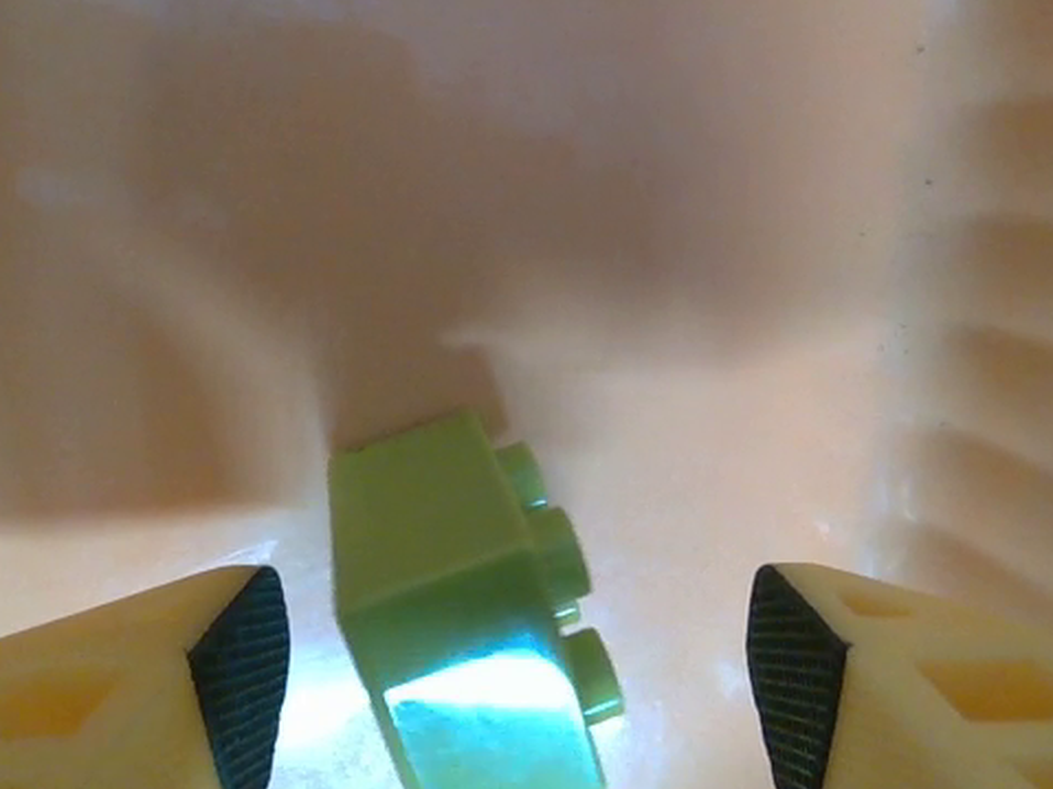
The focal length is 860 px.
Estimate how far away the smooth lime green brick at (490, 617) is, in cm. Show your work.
True size ≈ 2.3 cm
Opposite edges: (357, 662), (587, 585)
Apparent size = √((587 − 357)² + (662 − 585)²) = 243 px
Depth = focal length × true size ÷ apparent size = 860 × 2.3 ÷ 243 = 8.1 cm
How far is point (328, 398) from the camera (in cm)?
10.2
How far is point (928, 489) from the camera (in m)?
0.12
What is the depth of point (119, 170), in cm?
9.1
